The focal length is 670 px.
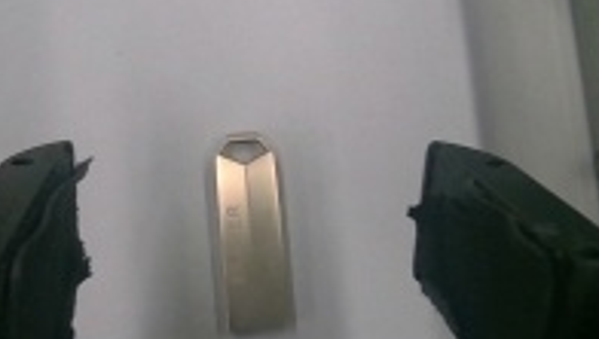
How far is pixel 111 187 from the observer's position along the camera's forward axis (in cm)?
13.3

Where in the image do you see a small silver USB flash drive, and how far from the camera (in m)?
[252,233], 0.131 m

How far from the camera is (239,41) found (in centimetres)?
14.0

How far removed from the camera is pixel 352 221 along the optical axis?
137 millimetres

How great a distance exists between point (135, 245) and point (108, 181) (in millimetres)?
14

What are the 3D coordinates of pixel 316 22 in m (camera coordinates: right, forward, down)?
(0.003, 0.142, -0.031)

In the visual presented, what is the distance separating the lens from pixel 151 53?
5.43 inches

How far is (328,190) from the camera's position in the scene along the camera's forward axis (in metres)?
0.138

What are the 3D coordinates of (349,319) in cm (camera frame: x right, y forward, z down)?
(0.9, 13.5, 2.9)

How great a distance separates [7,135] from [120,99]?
25 mm

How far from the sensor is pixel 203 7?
5.53 inches

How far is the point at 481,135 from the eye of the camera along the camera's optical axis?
14.2 centimetres

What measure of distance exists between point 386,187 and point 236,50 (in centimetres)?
4.2

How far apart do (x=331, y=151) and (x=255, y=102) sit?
0.061 feet

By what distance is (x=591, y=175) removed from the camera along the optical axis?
0.142 metres
